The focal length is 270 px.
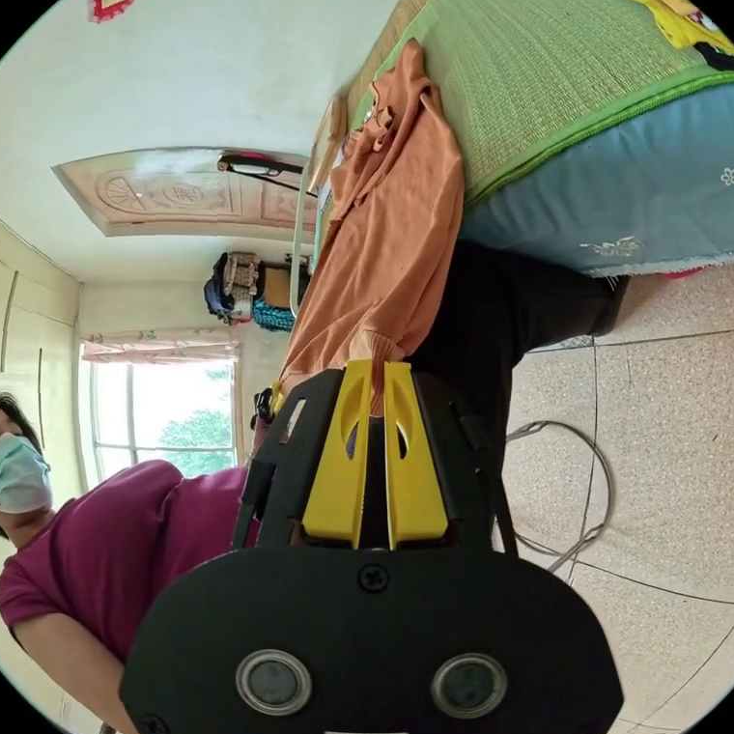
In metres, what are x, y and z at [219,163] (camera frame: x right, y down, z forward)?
(-0.793, -1.077, 1.087)

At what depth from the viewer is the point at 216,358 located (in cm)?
276.3

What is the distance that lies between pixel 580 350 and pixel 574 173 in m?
0.599

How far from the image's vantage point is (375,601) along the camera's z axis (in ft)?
0.132

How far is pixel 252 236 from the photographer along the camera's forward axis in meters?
2.001

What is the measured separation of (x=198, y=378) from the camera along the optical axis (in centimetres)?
288.0

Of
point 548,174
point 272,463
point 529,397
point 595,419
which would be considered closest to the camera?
point 272,463

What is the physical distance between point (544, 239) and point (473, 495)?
13.70 inches

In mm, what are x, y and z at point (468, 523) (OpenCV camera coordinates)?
(25, 39, 58)

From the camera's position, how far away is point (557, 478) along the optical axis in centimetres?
63.6

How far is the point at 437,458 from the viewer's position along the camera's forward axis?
7.5 centimetres

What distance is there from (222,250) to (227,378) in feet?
4.858

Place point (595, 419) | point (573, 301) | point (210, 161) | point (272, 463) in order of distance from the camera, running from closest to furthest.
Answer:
point (272, 463) → point (573, 301) → point (595, 419) → point (210, 161)

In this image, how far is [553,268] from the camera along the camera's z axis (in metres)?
0.348

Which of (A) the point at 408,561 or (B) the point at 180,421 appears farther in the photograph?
(B) the point at 180,421

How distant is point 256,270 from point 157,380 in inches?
75.04

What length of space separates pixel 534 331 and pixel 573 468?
542mm

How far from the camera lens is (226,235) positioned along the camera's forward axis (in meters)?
1.925

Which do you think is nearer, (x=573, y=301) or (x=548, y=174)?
(x=548, y=174)

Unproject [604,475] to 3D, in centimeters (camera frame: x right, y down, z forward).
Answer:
(60.4, 27.8, 49.9)

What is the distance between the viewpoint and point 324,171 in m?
0.906

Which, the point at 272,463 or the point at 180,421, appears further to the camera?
the point at 180,421

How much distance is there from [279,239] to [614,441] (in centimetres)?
245.0
